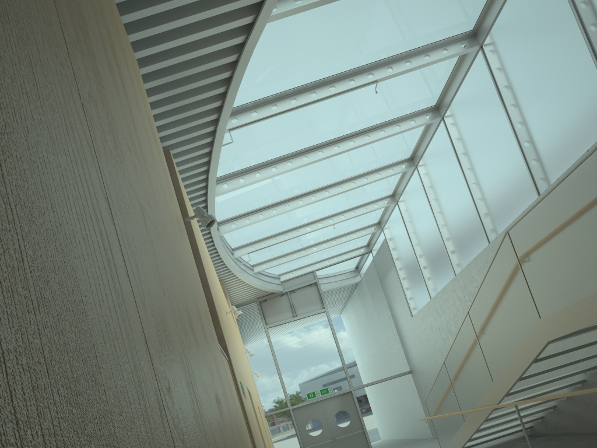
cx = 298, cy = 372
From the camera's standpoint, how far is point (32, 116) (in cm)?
69

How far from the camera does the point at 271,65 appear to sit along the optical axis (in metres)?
6.41

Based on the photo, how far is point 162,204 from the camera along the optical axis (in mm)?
2220

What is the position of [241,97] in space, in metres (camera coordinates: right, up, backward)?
(-0.78, 3.77, -6.79)

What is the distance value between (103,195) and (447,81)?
9118 mm

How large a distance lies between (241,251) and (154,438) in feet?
38.5

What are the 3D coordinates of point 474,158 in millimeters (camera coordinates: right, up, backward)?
(2991, 3626, -8399)

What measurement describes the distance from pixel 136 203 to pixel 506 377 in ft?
18.6

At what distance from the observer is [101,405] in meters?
0.62

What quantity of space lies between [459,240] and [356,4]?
490 cm

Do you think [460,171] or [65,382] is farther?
[460,171]

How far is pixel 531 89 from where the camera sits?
6.58 meters

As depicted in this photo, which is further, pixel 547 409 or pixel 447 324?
pixel 447 324

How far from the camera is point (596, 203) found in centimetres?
395

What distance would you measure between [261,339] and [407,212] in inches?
227

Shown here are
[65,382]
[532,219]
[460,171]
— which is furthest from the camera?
[460,171]

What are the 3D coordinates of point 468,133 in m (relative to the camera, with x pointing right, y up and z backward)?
(2.87, 4.03, -8.36)

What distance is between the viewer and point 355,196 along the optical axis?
38.3 ft

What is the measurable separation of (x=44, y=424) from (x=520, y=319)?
18.9 ft

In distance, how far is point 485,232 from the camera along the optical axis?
28.7 feet

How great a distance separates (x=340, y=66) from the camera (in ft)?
22.8

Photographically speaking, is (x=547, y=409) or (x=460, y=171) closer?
(x=547, y=409)

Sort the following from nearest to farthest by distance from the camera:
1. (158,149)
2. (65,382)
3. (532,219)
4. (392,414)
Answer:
(65,382) → (158,149) → (532,219) → (392,414)
